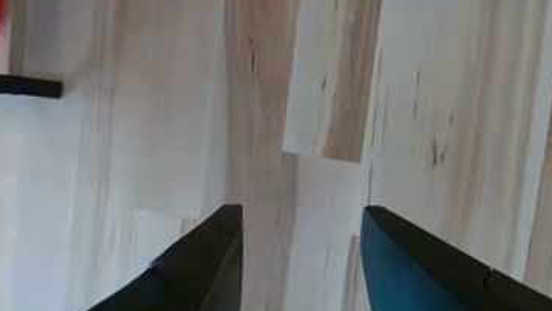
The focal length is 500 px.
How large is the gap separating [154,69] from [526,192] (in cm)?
21.4

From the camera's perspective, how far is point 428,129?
25.7 centimetres

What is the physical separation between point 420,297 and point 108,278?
27.5 cm

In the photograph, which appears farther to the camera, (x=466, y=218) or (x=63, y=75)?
(x=63, y=75)

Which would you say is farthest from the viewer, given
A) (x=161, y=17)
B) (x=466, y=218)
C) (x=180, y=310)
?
(x=161, y=17)

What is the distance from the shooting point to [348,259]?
27.2 cm

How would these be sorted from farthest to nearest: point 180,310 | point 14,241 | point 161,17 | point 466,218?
point 14,241 → point 161,17 → point 466,218 → point 180,310

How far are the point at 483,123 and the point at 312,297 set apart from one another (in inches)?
5.14

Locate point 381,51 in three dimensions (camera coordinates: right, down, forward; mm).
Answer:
(55, -55, 261)

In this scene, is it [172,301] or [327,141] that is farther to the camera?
[327,141]

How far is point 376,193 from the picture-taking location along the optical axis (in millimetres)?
266

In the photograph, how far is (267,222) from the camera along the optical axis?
283 millimetres

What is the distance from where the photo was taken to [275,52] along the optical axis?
276mm

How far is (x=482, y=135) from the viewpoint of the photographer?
25.1cm

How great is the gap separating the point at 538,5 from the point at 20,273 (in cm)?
34.7

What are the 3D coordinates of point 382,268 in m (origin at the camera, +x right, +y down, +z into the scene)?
(0.019, 0.021, 0.092)

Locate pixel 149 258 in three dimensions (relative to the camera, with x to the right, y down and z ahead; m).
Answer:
(-0.078, 0.063, 0.304)

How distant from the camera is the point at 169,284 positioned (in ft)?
0.225

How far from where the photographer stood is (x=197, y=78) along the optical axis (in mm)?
288

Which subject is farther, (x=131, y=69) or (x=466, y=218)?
(x=131, y=69)

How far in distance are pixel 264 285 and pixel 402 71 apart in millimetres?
141

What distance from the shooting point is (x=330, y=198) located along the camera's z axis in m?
0.273

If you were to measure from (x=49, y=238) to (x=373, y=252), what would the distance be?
283 millimetres
